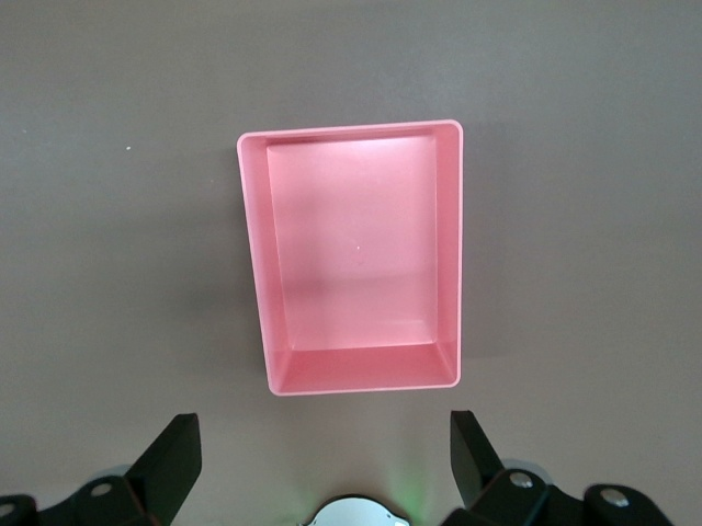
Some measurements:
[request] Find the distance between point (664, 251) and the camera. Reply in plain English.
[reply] Estimated at 58.2 cm.
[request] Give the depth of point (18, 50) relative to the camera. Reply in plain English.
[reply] Depth: 51.6 cm.
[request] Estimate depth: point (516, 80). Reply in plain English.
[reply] 52.1 cm, roughly.
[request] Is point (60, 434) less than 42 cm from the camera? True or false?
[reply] false
